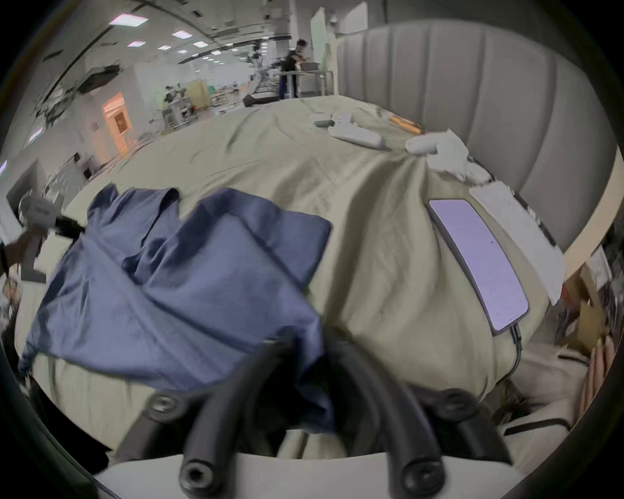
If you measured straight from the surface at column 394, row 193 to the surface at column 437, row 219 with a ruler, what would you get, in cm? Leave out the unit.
5.9
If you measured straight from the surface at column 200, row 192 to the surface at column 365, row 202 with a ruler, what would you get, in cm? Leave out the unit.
21.7
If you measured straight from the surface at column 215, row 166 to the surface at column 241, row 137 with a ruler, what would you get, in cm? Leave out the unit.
14.6
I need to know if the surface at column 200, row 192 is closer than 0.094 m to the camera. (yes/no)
no
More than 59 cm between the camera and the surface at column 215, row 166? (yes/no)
no
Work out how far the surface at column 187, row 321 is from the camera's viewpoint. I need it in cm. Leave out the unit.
10.9
